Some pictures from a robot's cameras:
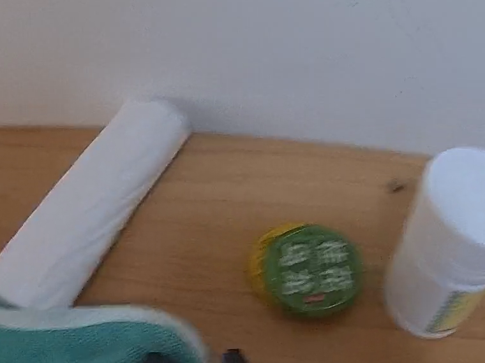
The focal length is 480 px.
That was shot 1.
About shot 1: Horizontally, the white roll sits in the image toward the left.
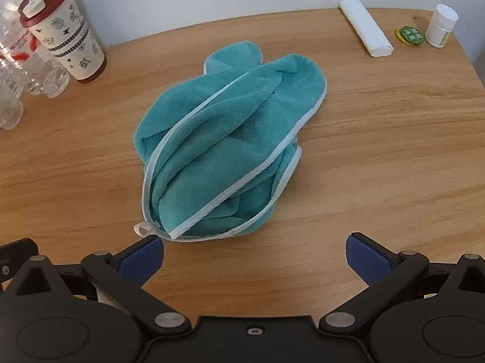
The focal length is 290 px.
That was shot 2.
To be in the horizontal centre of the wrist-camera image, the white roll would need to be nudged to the left.
